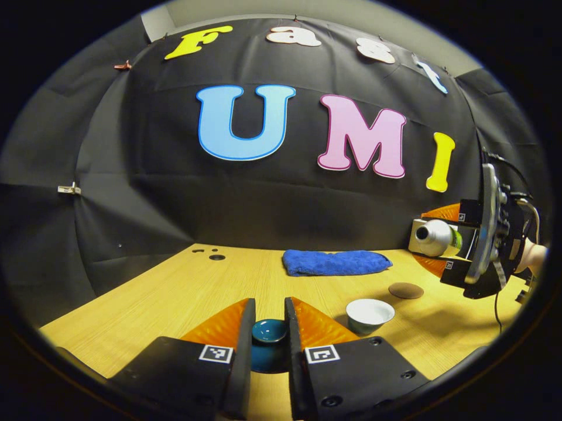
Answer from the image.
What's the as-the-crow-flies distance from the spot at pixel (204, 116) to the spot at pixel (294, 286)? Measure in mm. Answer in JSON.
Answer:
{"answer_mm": 652}
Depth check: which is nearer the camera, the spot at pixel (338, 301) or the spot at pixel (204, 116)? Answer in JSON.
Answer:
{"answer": "spot at pixel (338, 301)"}
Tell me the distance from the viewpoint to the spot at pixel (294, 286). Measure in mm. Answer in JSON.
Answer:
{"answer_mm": 423}
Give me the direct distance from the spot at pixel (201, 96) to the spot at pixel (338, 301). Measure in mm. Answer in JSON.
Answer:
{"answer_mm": 801}
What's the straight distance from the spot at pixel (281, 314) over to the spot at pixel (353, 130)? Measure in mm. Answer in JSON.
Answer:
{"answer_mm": 666}
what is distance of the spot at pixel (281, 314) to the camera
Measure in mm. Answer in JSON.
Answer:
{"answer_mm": 297}
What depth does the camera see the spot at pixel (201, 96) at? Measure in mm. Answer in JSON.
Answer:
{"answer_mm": 497}
